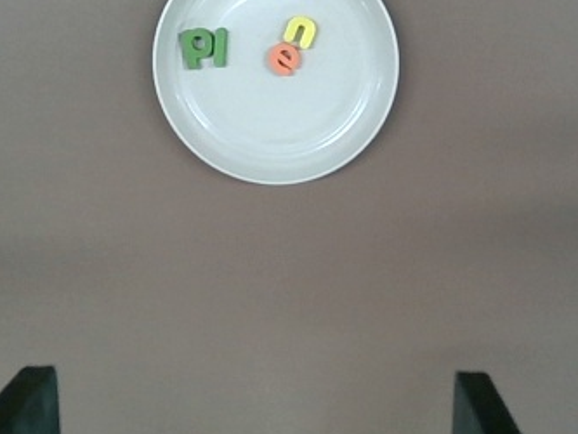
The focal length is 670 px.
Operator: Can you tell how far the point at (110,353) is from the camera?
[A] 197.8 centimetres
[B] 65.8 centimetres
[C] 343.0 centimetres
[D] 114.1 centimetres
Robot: [B]
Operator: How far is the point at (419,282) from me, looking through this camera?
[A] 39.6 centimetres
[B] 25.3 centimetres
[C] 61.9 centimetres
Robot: [C]
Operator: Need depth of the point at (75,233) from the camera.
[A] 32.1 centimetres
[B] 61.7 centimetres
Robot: [B]
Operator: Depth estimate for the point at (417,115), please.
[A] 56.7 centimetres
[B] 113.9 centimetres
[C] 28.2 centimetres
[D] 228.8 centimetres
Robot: [A]
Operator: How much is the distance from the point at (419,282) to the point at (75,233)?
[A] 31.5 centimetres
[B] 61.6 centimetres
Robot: [A]
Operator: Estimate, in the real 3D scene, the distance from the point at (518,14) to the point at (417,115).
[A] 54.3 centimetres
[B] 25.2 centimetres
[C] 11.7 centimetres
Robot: [C]
